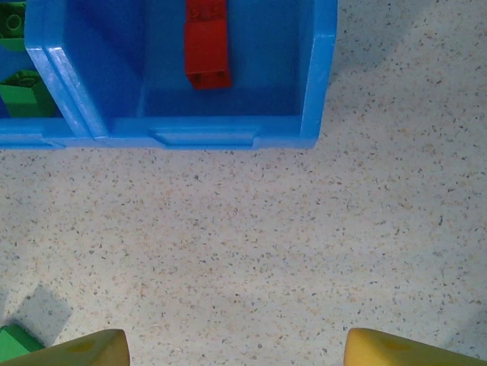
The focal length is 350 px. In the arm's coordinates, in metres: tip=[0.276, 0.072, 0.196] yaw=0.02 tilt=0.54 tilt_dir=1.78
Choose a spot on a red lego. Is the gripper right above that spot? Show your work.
Red lego: at (206, 49)
Going straight down, the gripper lands at: (261, 276)
Offset right in the picture: about -0.036 m
Offset up in the picture: about 0.168 m
Picture right, in the arm's axes = (cos(yaw), sin(yaw)) = (cos(0.02), sin(0.02)) = (1.000, 0.020)
Picture up, in the arm's axes = (-sin(yaw), cos(yaw)) = (-0.020, 1.000)
Move = offset right * picture right + offset up * picture up = -0.036 * (1.000, 0.020) + 0.168 * (-0.020, 1.000) = (-0.039, 0.167) m
Goal = tip + move = (0.276, 0.072) + (-0.039, 0.167) = (0.237, 0.239) m
Length of the move = sqrt((-0.039)^2 + 0.167^2) = 0.171 m
Lined up (within 0.02 m)? 0.171 >= 0.02, so no
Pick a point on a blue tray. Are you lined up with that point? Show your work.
Blue tray: at (107, 57)
Going straight down, the gripper lands at: (261, 276)
Offset right in the picture: about -0.095 m
Offset up in the picture: about 0.149 m
Picture right, in the arm's axes = (cos(yaw), sin(yaw)) = (cos(0.02), sin(0.02)) = (1.000, 0.020)
Picture up, in the arm's axes = (-sin(yaw), cos(yaw)) = (-0.020, 1.000)
Move = offset right * picture right + offset up * picture up = -0.095 * (1.000, 0.020) + 0.149 * (-0.020, 1.000) = (-0.098, 0.147) m
Goal = tip + move = (0.276, 0.072) + (-0.098, 0.147) = (0.178, 0.219) m
Length of the move = sqrt((-0.098)^2 + 0.147^2) = 0.177 m
Lined up (within 0.02 m)? 0.177 >= 0.02, so no
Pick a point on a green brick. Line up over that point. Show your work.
Green brick: at (12, 343)
Going straight down, the gripper lands at: (261, 276)
Offset right in the picture: about -0.206 m
Offset up in the picture: about -0.054 m
Picture right, in the arm's axes = (cos(yaw), sin(yaw)) = (cos(0.02), sin(0.02)) = (1.000, 0.020)
Picture up, in the arm's axes = (-sin(yaw), cos(yaw)) = (-0.020, 1.000)
Move = offset right * picture right + offset up * picture up = -0.206 * (1.000, 0.020) + (-0.054) * (-0.020, 1.000) = (-0.205, -0.058) m
Goal = tip + move = (0.276, 0.072) + (-0.205, -0.058) = (0.071, 0.014) m
Length of the move = sqrt((-0.205)^2 + (-0.058)^2) = 0.213 m
Lined up to begin with (within 0.02 m)? 0.213 >= 0.02, so no
